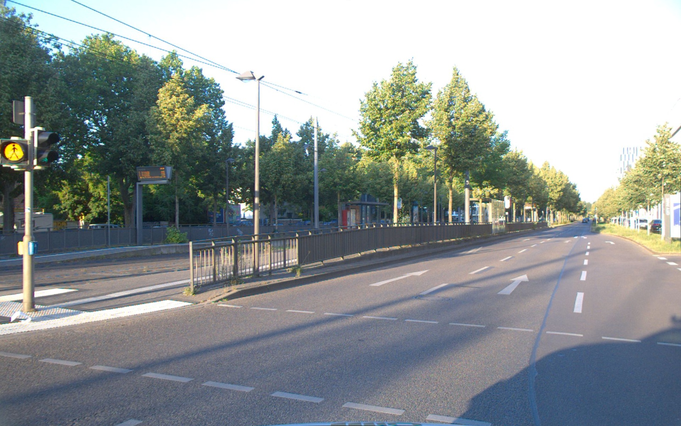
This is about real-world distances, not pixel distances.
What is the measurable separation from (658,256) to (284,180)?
21.1 m

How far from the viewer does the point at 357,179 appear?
151 ft

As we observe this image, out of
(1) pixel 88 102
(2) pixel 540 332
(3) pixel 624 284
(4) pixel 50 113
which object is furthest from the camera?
(1) pixel 88 102

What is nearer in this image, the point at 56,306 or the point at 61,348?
the point at 61,348

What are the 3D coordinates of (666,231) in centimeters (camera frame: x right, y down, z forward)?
(1763, 117, 3149)

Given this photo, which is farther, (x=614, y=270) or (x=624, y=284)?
(x=614, y=270)

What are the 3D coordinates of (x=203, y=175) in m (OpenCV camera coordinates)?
(-13.54, -3.05, 54.24)

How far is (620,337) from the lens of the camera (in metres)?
7.84

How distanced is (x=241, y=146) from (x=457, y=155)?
24533 millimetres

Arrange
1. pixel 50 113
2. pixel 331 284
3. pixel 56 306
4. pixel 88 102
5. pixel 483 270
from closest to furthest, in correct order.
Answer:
1. pixel 56 306
2. pixel 331 284
3. pixel 483 270
4. pixel 50 113
5. pixel 88 102

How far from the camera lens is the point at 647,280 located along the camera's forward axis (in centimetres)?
1564

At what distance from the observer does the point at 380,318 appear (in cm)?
905

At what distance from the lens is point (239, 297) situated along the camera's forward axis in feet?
36.2

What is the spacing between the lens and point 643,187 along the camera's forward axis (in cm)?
3891

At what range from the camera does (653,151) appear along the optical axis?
37522 mm

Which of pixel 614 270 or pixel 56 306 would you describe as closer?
pixel 56 306

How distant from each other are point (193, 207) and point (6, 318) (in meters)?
70.2

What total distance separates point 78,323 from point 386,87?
674 inches

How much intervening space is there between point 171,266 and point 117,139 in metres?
25.2

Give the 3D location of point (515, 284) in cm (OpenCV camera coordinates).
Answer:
(412, 174, 1391)

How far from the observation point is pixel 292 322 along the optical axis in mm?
8716

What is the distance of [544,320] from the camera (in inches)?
356

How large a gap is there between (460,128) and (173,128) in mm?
15592
